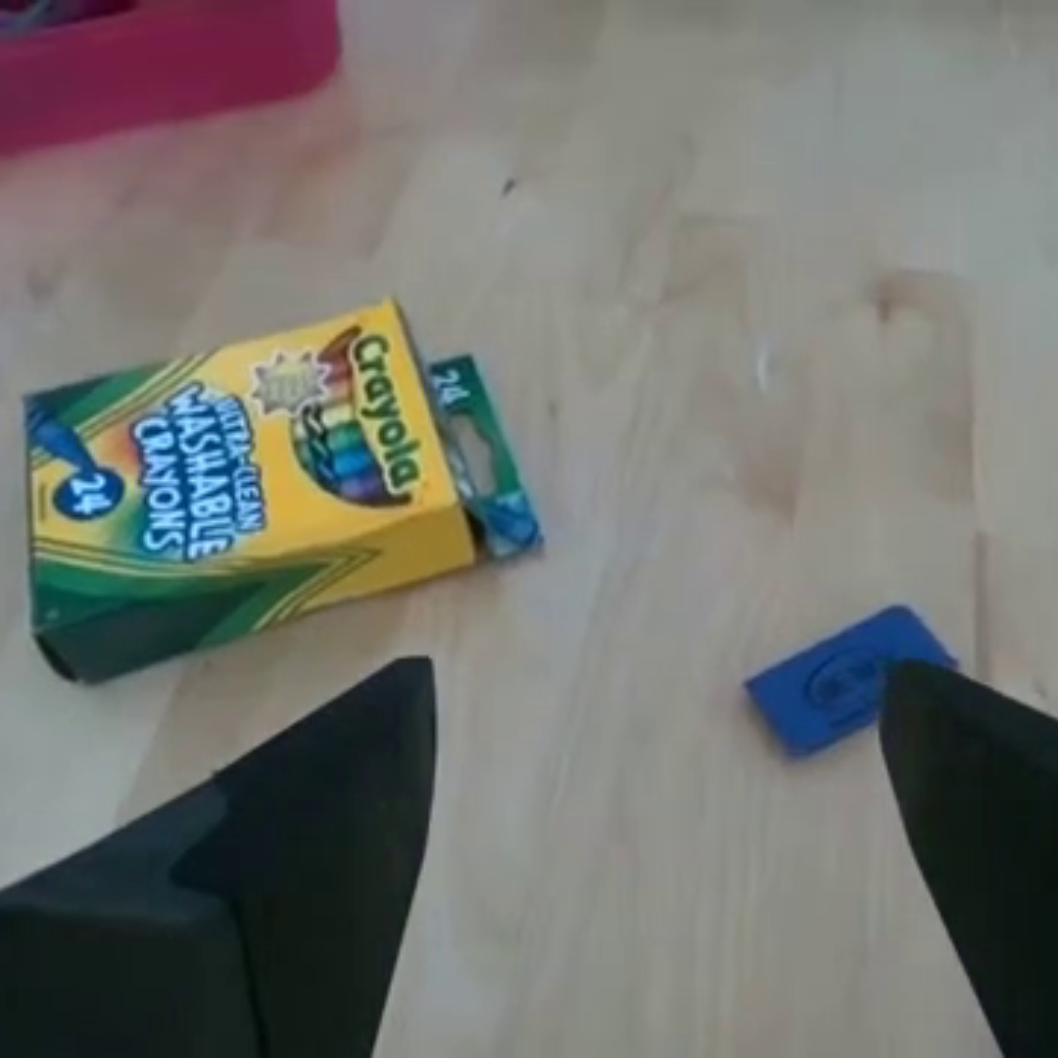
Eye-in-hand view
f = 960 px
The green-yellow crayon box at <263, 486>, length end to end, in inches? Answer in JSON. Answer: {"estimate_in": 4.6}
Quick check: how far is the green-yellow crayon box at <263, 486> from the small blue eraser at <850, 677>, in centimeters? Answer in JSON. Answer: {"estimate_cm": 14.5}
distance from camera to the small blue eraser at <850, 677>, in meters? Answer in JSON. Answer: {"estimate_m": 0.221}
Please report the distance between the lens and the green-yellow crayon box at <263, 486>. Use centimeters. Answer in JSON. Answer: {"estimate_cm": 22.6}
